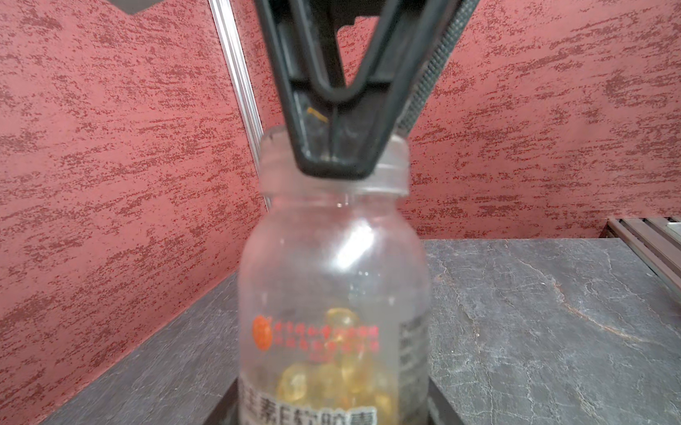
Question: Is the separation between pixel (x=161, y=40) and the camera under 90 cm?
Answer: yes

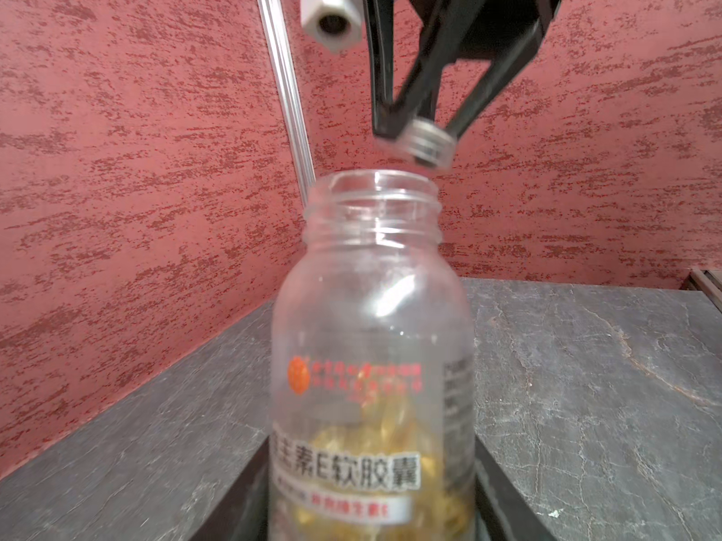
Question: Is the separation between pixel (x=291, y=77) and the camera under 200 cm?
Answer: yes

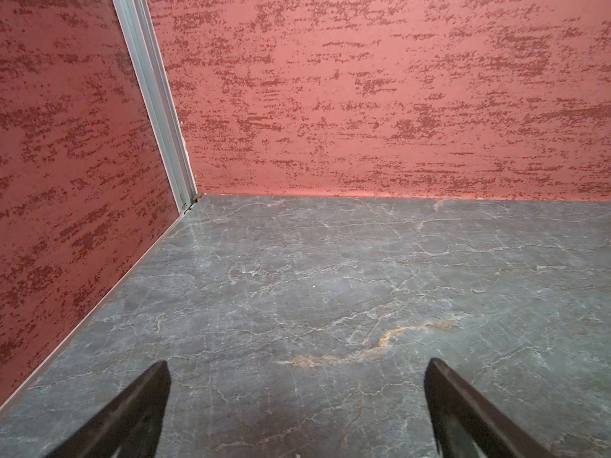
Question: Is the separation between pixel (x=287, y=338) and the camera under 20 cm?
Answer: no

